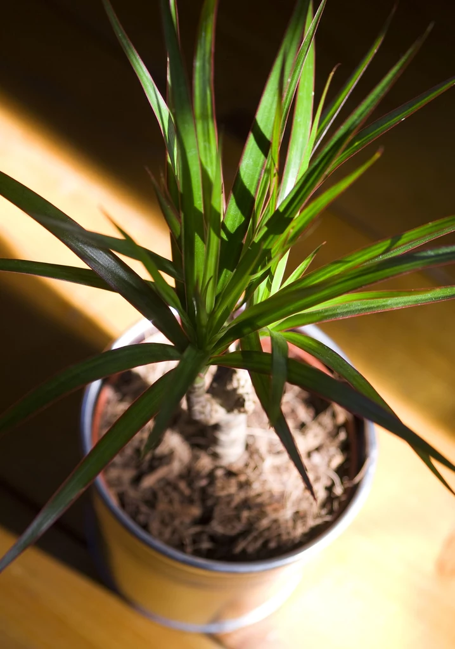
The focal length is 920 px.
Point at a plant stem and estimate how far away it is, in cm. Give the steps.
Location: (222, 411)
Endpoints: (218, 367), (229, 463)
Span in the image = sqrt((229 - 218)**2 + (463 - 367)**2) = 97 px
Real span ~ 4.5 cm
Distance = focal length * real span / span in the image = 920 * 4.5 / 97 = 42.7 cm
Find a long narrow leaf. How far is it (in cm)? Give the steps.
Location: (331, 153)
Endpoints: (263, 248), (426, 32)
Span in the image = sqrt((426 - 263)**2 + (248 - 32)**2) = 271 px
Real span ~ 10.6 cm
Distance = focal length * real span / span in the image = 920 * 10.6 / 271 = 36.0 cm
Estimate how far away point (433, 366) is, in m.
0.594
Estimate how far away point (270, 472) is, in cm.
49.5
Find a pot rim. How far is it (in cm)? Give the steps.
Location: (215, 564)
Endpoints: (80, 429), (350, 520)
Span in the image = sqrt((350 - 80)**2 + (520 - 429)**2) = 285 px
Real span ~ 13.7 cm
Distance = focal length * real span / span in the image = 920 * 13.7 / 285 = 44.2 cm
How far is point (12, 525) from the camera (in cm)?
53.7
